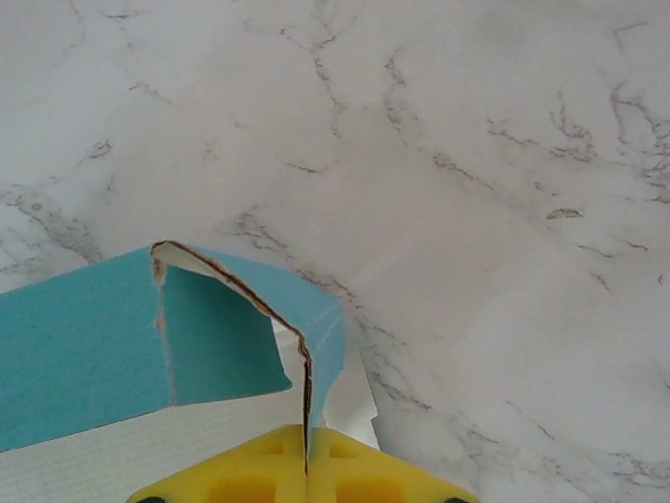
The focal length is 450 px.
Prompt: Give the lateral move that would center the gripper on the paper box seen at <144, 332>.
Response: left by 25 mm

